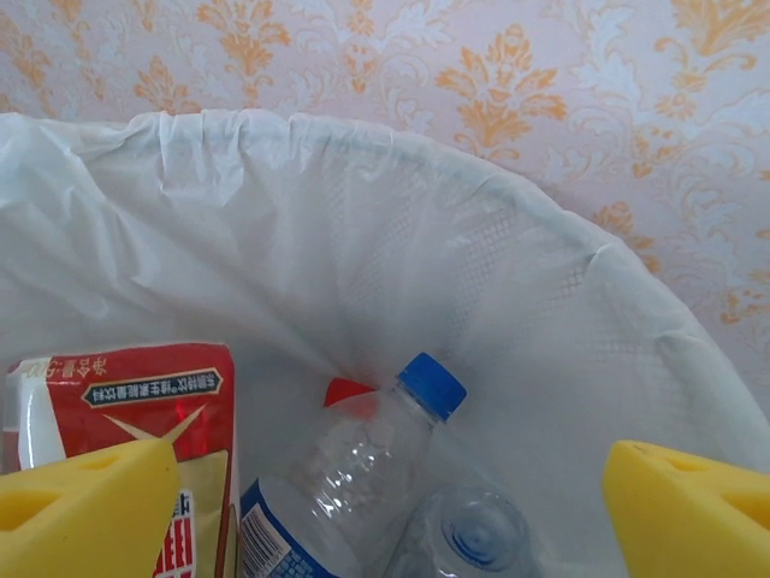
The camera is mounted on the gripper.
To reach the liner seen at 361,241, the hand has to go left.
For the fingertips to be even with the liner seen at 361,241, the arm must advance 13 cm.
